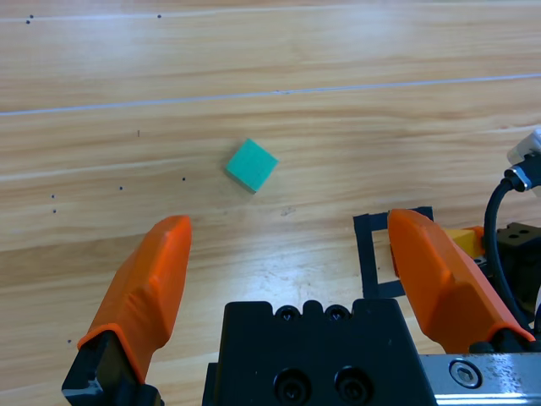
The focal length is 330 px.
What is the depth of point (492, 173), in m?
0.422
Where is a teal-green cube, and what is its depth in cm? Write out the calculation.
Position in the image: (252, 165)
Edges: (238, 183), (264, 148)
Apparent size = sqrt((264 - 238)^2 + (183 - 148)^2) = 44 px
Real size ≈ 4.4 cm
Depth = focal length * real size / apparent size = 330 * 4.4 / 44 = 33.0 cm
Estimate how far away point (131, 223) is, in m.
0.360
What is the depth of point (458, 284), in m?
0.088
